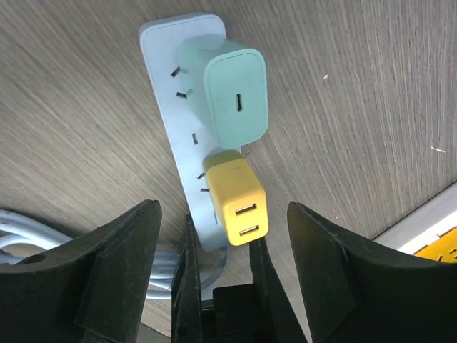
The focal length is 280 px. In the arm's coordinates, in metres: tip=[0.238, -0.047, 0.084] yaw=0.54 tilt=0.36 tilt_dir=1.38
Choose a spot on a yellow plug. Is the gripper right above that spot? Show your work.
Yellow plug: pixel (237, 192)
Spot straight below the gripper: (221, 204)
Gap right in the image ≈ 0.009 m
Gap up in the image ≈ 0.007 m
Image right, in the arm's axes = (cos(yaw), sin(yaw)) = (cos(0.54), sin(0.54)) = (0.858, 0.514)
Image up, in the arm's axes = (-sin(yaw), cos(yaw)) = (-0.514, 0.858)
Move = gap right · image right + gap up · image up = 0.009 · (0.858, 0.514) + 0.007 · (-0.514, 0.858) = (0.004, 0.011) m
Target = tip + move = (0.238, -0.047) + (0.004, 0.011) = (0.242, -0.036) m
Length of the move = √(0.004² + 0.011²) = 0.012 m
Lined up (within 0.02 m)? 0.012 < 0.02, so yes
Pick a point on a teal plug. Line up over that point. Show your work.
Teal plug: pixel (224, 71)
Spot straight below the gripper: (221, 204)
Gap right in the image ≈ 0.003 m
Gap up in the image ≈ 0.068 m
Image right, in the arm's axes = (cos(yaw), sin(yaw)) = (cos(0.54), sin(0.54)) = (0.858, 0.514)
Image up, in the arm's axes = (-sin(yaw), cos(yaw)) = (-0.514, 0.858)
Move = gap right · image right + gap up · image up = 0.003 · (0.858, 0.514) + 0.068 · (-0.514, 0.858) = (-0.032, 0.060) m
Target = tip + move = (0.238, -0.047) + (-0.032, 0.060) = (0.206, 0.013) m
Length of the move = √((-0.032)² + 0.060²) = 0.068 m
Lined up before moving (within 0.02 m)? 0.068 ≥ 0.02, so no
